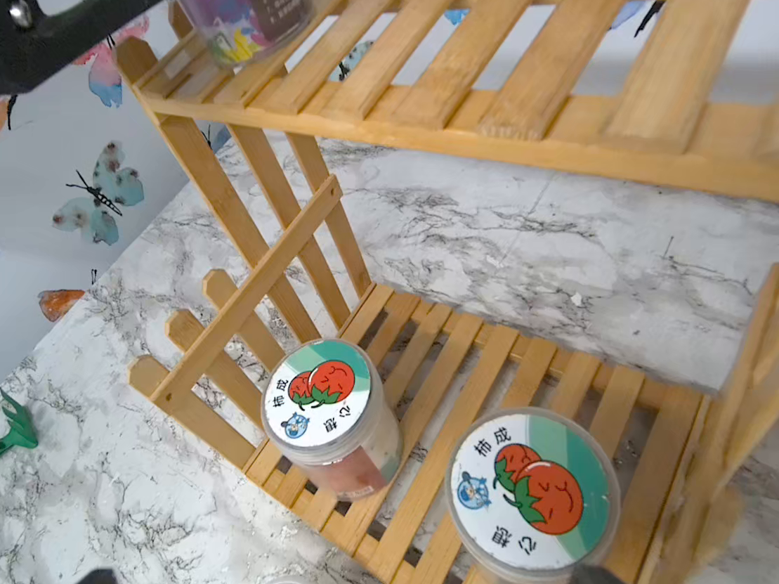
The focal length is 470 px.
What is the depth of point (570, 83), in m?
0.137
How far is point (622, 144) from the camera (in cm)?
11.8
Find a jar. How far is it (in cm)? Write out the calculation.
Location: (328, 419)
Endpoints: (299, 347), (359, 497)
Span in pixels = sqrt((359 - 299)^2 + (497 - 347)^2) = 162 px
Physical span ≈ 11.1 cm
Distance from the camera = focal length * physical span / span in pixels = 470 * 11.1 / 162 = 32.2 cm
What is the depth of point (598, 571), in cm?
9.4
